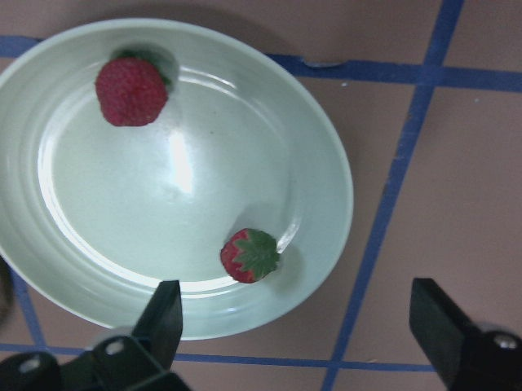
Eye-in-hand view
1. Please find the distance between the plate located at (x=164, y=187) and the gripper's fingertips. Measure in millimetres. Leave out the unit.
98
